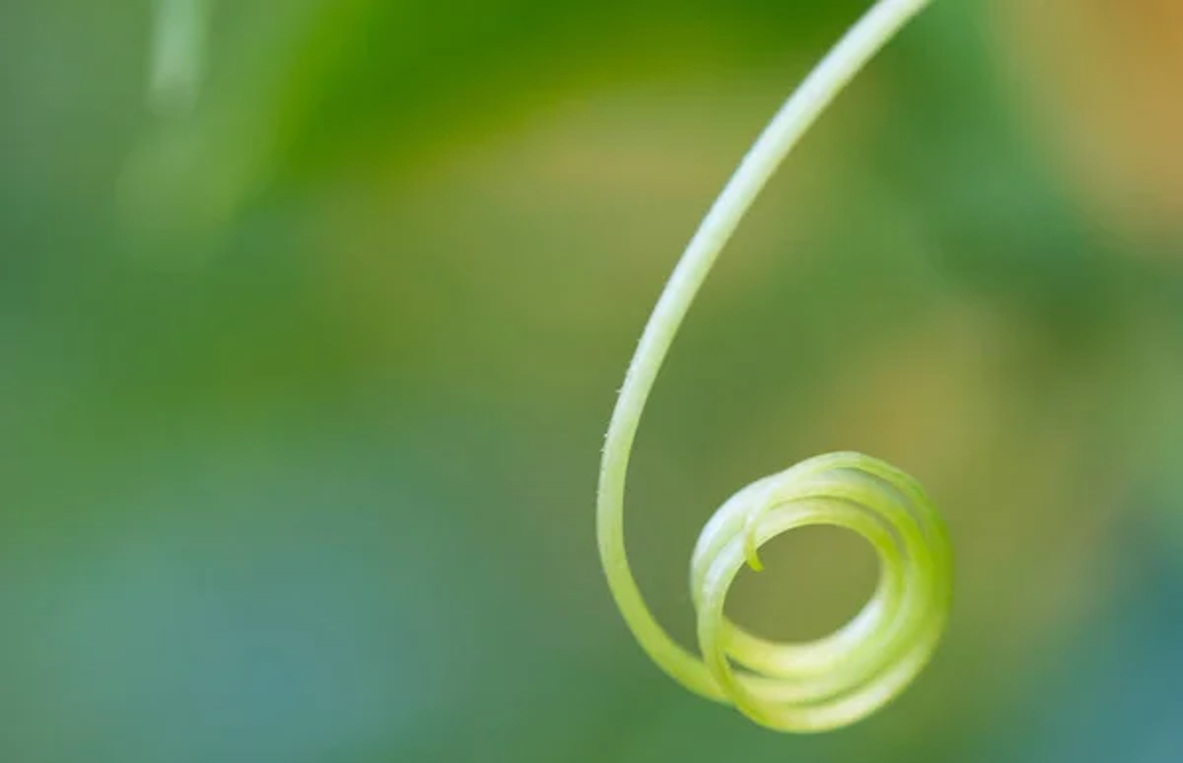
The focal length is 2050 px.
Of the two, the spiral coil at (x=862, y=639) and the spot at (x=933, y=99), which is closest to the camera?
the spiral coil at (x=862, y=639)

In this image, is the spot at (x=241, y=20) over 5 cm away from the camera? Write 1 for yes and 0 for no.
1

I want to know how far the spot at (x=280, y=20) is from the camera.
8.9 cm

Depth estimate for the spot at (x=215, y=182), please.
9.2 cm

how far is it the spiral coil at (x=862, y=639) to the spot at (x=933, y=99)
3.2 cm

